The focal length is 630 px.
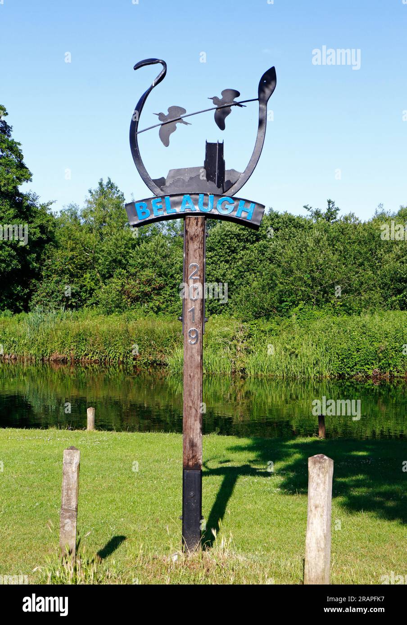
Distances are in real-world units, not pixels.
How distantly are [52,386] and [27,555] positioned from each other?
2449 cm

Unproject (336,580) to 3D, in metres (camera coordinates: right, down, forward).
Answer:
(1.54, 3.09, 7.22)

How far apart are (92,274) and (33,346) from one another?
47.7 feet

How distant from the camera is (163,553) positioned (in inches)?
323

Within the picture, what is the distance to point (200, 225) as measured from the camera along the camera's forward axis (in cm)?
862

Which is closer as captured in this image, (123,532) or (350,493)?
(123,532)

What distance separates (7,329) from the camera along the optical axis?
41.5m

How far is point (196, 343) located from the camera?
8406 mm

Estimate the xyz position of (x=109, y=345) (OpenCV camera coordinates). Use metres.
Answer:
(-6.07, 2.14, 40.62)

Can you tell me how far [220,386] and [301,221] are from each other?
78.2 ft

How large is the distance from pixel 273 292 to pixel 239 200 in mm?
31622

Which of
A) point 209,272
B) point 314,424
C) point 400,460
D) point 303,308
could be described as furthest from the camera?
point 209,272

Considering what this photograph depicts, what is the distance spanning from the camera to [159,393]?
30.0 metres

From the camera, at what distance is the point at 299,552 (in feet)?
27.9

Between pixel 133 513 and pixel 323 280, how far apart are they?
3071cm

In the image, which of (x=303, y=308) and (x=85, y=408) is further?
(x=303, y=308)

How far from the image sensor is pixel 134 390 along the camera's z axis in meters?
30.6

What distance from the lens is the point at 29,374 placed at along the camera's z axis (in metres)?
36.1

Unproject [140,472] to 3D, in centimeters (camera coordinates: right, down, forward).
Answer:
(-131, 334, 1307)

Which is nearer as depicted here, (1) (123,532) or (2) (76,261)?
(1) (123,532)

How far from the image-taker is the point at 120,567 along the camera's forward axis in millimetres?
7516

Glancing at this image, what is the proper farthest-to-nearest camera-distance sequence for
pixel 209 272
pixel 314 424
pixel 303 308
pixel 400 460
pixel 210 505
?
pixel 209 272 → pixel 303 308 → pixel 314 424 → pixel 400 460 → pixel 210 505

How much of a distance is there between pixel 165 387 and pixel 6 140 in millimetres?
26535
